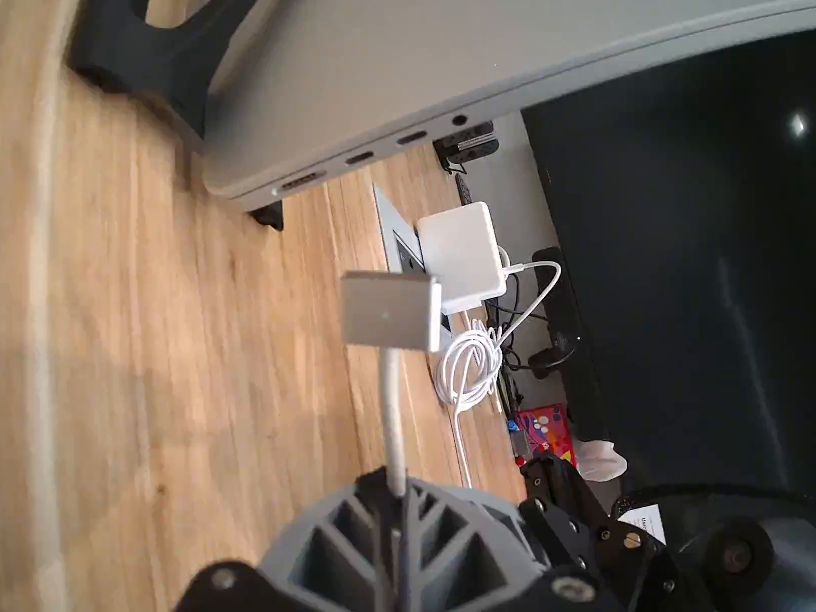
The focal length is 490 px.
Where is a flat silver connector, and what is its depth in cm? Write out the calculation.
Position in the image: (392, 319)
Edge pixels: (342, 310), (439, 313)
Apparent size = √((439 − 342)² + (313 − 310)²) = 97 px
True size ≈ 2.1 cm
Depth = focal length × true size ÷ apparent size = 490 × 2.1 ÷ 97 = 10.6 cm
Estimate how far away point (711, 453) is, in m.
1.018
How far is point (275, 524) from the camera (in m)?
0.155
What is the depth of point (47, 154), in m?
0.100
